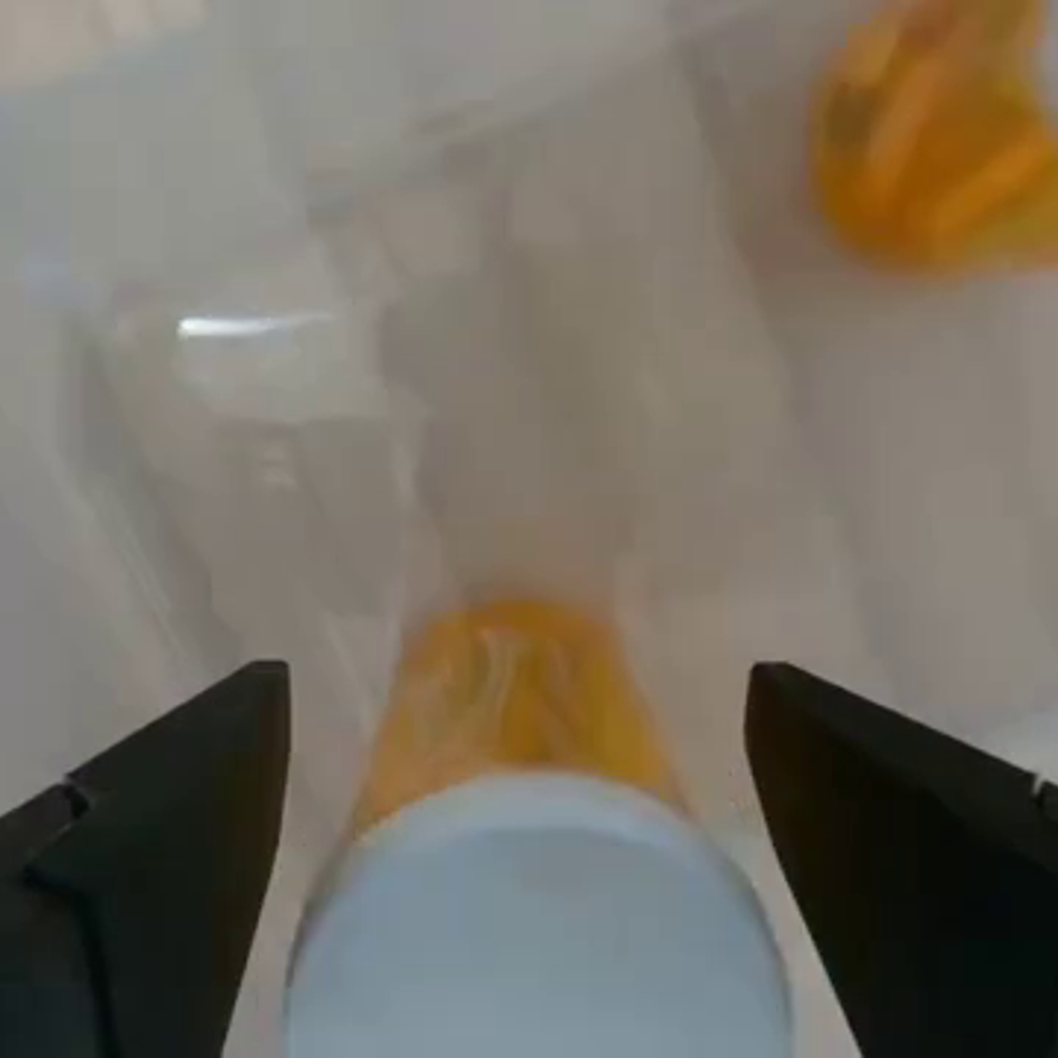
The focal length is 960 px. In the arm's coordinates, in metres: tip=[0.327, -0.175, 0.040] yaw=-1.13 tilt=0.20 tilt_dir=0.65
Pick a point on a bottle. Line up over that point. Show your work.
Bottle: at (533, 853)
Spot straight below the gripper: (534, 700)
Error right in the image ≈ -0.001 m
Error up in the image ≈ -0.005 m
Image right, in the arm's axes = (cos(yaw), sin(yaw)) = (cos(-1.13), sin(-1.13)) = (0.427, -0.904)
Image up, in the arm's axes = (-sin(yaw), cos(yaw)) = (0.904, 0.427)
Move = error right × image right + error up × image up = -0.001 × (0.427, -0.904) + (-0.005) × (0.904, 0.427) = (-0.005, -0.001) m
Target = tip + move = (0.327, -0.175) + (-0.005, -0.001) = (0.322, -0.176) m
Length of the move = √((-0.005)² + (-0.001)²) = 0.005 m
Lined up before moving (within 0.02 m)? 0.005 < 0.02, so yes
